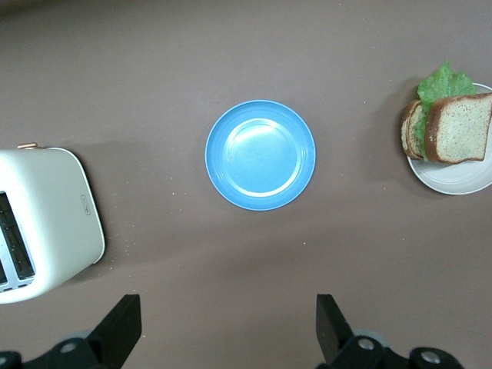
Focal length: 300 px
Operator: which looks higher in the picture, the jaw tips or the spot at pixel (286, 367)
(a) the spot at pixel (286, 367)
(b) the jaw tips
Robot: b
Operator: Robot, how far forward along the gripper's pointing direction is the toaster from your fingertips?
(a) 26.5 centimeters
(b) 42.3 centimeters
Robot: a
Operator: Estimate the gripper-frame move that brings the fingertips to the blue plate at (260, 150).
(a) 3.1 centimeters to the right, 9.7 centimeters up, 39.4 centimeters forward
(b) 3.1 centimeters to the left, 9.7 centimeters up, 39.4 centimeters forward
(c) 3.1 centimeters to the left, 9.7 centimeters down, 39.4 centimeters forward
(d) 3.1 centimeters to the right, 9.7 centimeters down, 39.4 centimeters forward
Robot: a
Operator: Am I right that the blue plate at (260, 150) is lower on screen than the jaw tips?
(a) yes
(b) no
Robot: b
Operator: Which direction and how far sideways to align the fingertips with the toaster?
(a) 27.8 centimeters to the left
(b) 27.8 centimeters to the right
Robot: a
